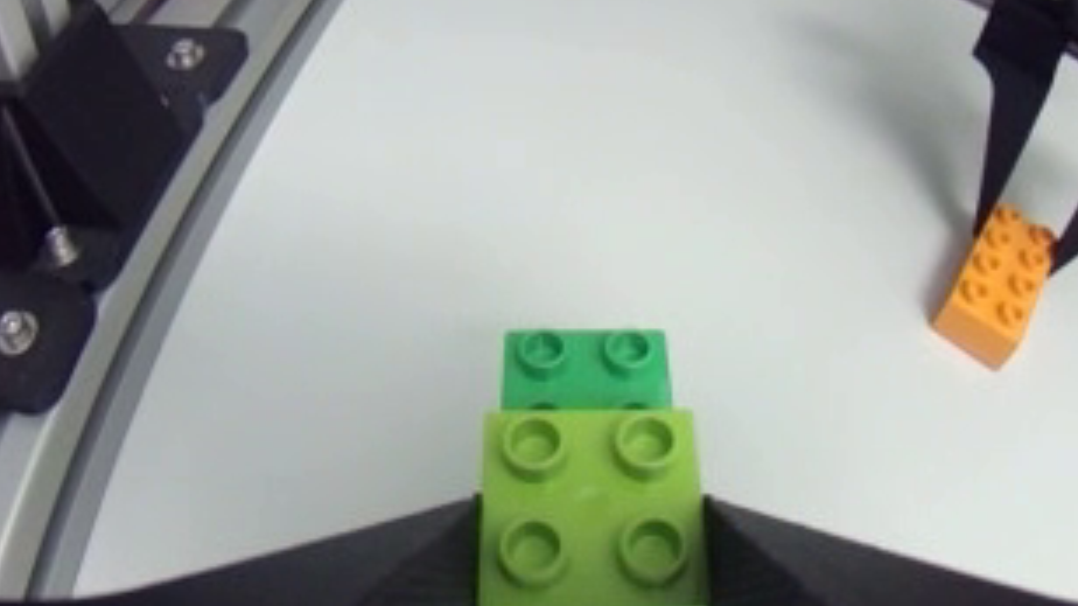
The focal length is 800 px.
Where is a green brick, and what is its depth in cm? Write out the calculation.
Pixel: (579, 369)
Edges: (505, 369), (666, 369)
Size in pixels = 666 - 505 = 161 px
True size: about 3.0 cm
Depth = focal length * true size / size in pixels = 800 * 3.0 / 161 = 14.9 cm
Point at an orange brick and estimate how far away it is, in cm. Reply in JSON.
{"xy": [981, 317], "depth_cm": 26.6}
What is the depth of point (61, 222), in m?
0.191
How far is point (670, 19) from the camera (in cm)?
37.5
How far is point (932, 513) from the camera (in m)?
0.234
